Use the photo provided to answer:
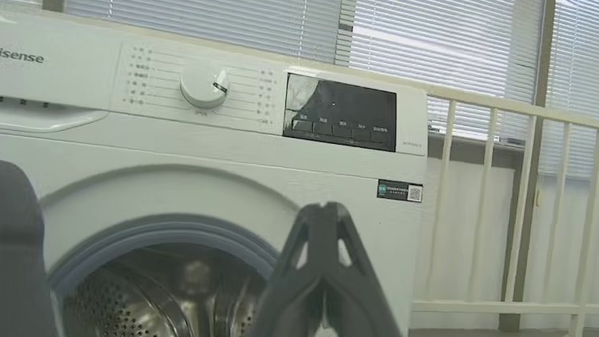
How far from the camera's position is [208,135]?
1.490 feet

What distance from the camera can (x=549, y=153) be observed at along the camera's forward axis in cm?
142.5

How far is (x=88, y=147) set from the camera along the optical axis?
0.431 meters

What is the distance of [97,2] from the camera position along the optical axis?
43.16 inches

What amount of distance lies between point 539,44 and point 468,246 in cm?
81.9

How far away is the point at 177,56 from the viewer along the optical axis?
0.448 metres

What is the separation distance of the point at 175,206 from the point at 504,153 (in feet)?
4.445

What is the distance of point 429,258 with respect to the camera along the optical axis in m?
1.419

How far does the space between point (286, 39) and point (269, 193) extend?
851 mm

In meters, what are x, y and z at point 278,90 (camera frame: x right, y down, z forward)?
(-0.024, -0.092, 0.471)

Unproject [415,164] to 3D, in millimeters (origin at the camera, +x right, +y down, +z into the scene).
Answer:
(148, -4, 503)

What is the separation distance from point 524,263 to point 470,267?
220mm

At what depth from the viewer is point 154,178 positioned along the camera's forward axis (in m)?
0.446

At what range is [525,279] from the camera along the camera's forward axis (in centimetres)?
149.9

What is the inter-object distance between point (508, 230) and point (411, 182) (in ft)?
4.023

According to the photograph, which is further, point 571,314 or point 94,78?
point 571,314

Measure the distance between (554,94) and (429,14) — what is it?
0.591 meters

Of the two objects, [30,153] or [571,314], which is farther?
[571,314]

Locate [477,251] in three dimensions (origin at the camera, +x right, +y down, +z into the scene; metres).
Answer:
(0.652, 0.308, 1.444)

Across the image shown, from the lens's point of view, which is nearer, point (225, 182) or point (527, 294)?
point (225, 182)

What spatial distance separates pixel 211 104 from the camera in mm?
447
